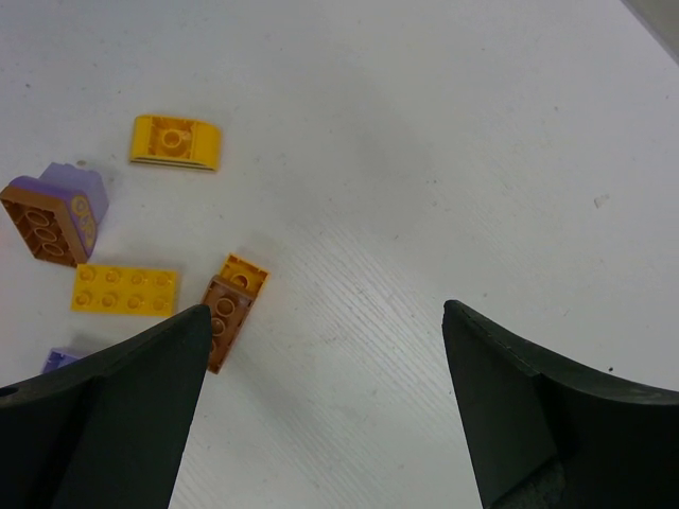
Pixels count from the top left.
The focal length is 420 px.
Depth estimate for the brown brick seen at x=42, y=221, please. 0.252 m.
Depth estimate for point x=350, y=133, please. 0.343 m.
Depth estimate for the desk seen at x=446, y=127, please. 0.359 m.
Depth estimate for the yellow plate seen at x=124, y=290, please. 0.278 m.
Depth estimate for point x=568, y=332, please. 0.350 m.
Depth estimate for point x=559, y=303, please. 0.353 m.
